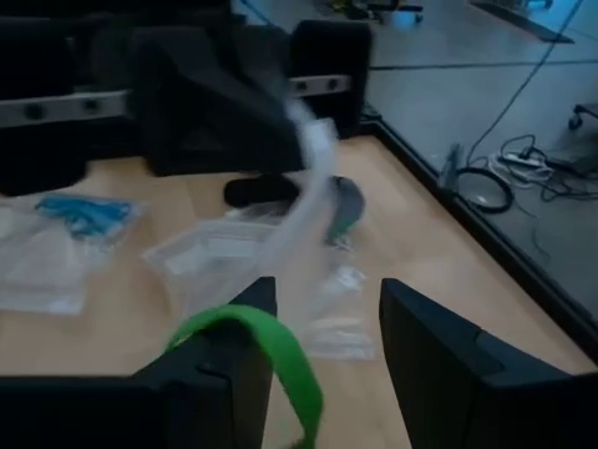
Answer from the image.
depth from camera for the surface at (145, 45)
149 mm
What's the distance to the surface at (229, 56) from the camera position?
174 mm
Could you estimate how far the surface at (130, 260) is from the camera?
379 mm
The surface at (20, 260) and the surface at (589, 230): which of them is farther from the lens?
the surface at (589, 230)
